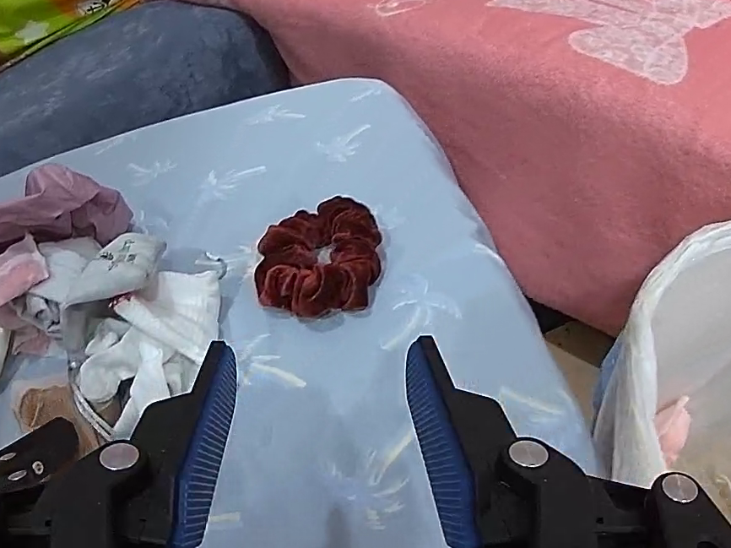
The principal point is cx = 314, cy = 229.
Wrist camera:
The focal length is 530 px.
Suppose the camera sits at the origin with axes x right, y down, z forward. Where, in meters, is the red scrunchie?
(-0.013, 0.027, 0.279)
